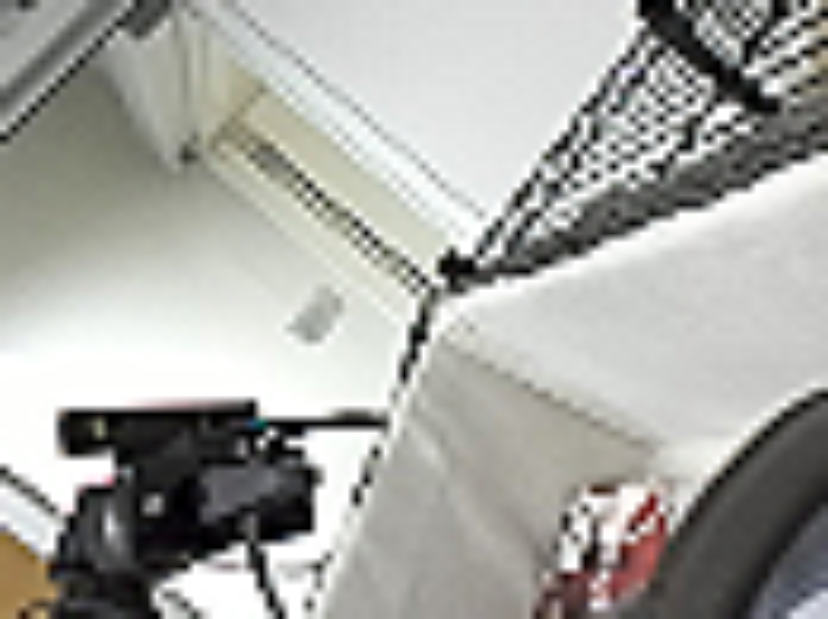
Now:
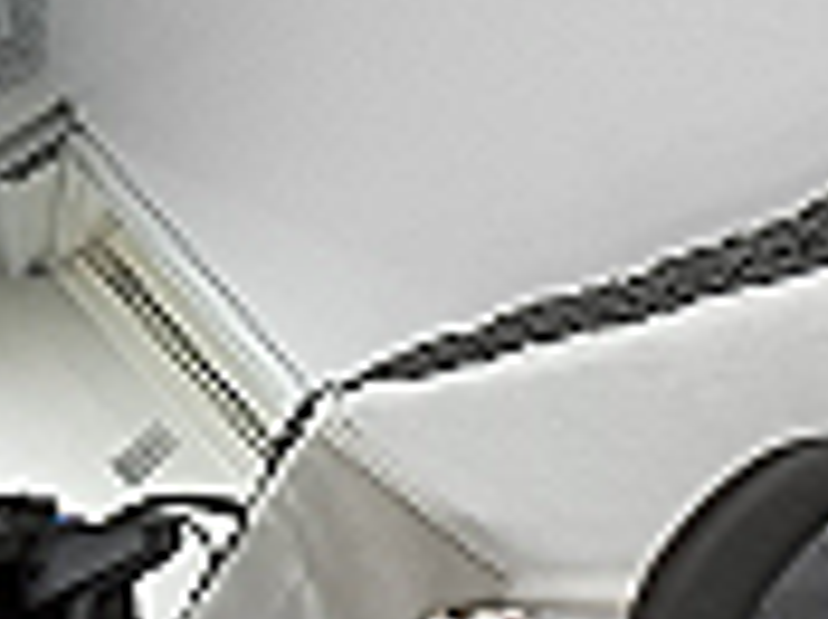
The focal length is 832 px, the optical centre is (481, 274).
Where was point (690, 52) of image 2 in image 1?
out of view
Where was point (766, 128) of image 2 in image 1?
out of view
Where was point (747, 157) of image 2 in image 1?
out of view
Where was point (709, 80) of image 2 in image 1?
out of view
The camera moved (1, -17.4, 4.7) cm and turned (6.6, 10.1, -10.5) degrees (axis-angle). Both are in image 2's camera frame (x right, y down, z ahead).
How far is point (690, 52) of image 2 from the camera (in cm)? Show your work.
Match in image 1: out of view, so can't triangulate
Depth by eye ≈ 48.5 cm
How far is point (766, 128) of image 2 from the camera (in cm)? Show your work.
Match in image 1: out of view, so can't triangulate
Depth by eye ≈ 48.5 cm
